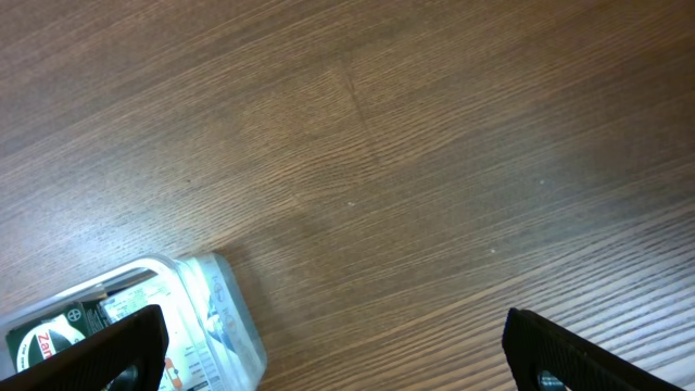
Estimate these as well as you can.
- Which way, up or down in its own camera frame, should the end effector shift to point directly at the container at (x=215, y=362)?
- The answer is down.
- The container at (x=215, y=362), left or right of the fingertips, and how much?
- 93 millimeters to the left.
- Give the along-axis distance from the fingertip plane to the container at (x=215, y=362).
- About 105 millimeters.
